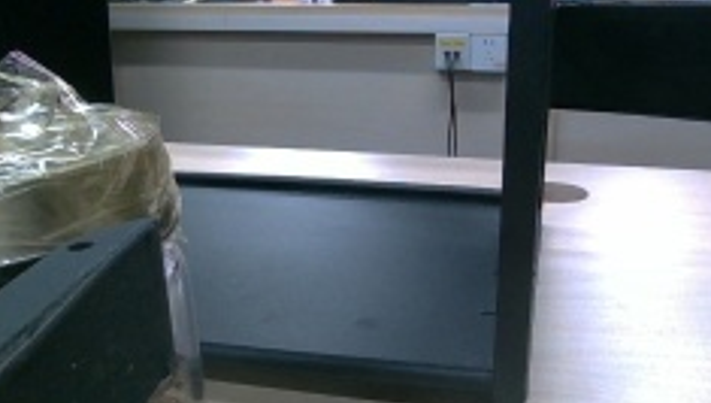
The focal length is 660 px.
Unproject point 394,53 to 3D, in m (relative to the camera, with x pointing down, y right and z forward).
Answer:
(-0.380, 0.105, 1.697)

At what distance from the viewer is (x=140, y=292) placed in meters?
0.090

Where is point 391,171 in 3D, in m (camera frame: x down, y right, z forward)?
(-0.027, 0.034, 0.599)

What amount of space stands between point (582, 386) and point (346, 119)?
154.1 cm

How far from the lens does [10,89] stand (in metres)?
0.152

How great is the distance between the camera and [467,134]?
1.700 m

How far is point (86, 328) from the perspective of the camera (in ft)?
0.251

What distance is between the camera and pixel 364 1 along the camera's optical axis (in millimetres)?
1716

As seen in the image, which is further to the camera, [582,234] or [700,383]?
[582,234]

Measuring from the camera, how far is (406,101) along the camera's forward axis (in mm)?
1721

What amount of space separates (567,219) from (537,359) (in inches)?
7.78

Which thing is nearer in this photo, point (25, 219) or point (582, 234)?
point (25, 219)

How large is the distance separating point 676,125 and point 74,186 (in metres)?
1.636

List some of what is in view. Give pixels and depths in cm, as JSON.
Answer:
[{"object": "rack post", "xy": [524, 204], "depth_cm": 21.7}]

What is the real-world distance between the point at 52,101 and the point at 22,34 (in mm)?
1590

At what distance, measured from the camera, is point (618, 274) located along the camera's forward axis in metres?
0.379

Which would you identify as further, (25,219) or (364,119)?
(364,119)

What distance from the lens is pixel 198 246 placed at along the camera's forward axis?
39.6 cm
